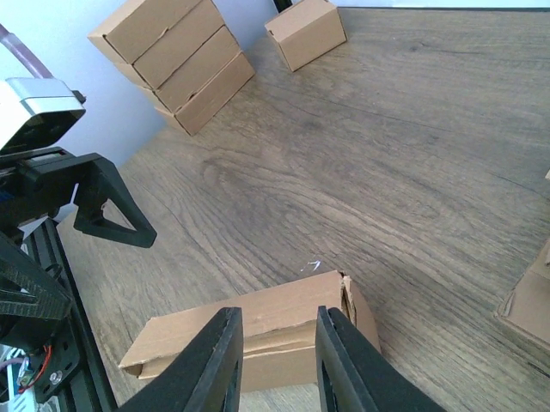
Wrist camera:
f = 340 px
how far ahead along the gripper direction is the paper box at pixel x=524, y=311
11.4 centimeters.
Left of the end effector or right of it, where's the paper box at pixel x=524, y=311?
Right.
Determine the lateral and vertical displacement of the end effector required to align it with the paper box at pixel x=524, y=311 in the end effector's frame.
Right: 17.7 centimeters and down: 9.7 centimeters.
